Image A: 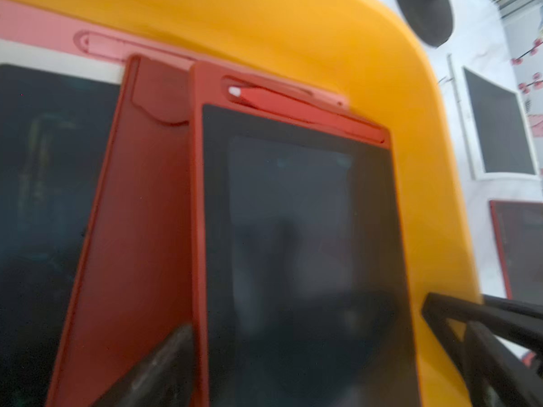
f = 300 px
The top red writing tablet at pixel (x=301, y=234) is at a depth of 14.2 cm.
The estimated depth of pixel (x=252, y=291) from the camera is 12.4 cm.
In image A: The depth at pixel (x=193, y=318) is 11.4 cm.
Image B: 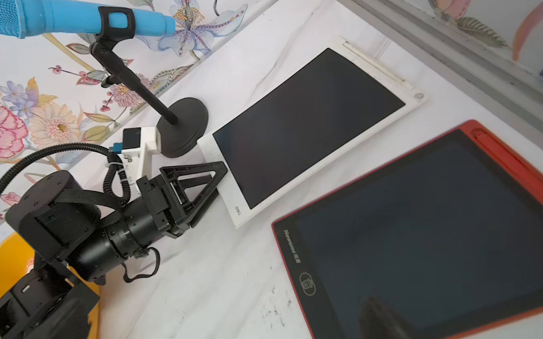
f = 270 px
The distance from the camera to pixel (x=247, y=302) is 30.4 cm.
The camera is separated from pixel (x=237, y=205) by 36.2 cm.
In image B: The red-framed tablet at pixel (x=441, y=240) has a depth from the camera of 27.3 cm.
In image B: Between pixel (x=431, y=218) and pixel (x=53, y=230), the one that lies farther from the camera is pixel (x=431, y=218).
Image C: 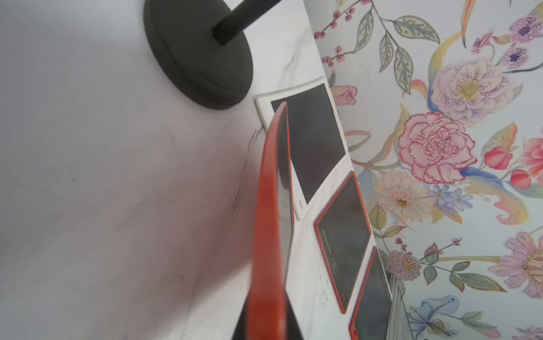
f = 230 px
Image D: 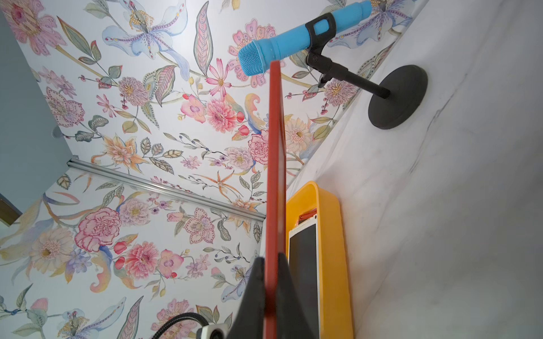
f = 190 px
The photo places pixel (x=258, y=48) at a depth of 29.4 cm.
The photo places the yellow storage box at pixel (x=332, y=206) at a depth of 39.9 cm.
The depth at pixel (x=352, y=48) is 46.2 cm.
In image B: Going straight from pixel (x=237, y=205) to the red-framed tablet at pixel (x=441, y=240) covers 21.3 cm.
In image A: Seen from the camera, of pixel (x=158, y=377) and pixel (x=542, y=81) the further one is pixel (x=542, y=81).
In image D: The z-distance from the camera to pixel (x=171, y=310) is 70.7 cm.
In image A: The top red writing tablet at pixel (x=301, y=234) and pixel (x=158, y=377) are 7.4 cm apart.
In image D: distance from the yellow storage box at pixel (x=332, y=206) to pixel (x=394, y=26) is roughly 40.1 cm
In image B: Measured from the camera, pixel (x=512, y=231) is 26.0 cm away.
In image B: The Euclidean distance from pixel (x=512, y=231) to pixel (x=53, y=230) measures 39.5 cm.
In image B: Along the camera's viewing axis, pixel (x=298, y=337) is 27.6 cm out.
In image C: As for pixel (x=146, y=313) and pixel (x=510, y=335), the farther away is pixel (x=510, y=335).
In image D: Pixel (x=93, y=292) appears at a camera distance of 65.8 cm.
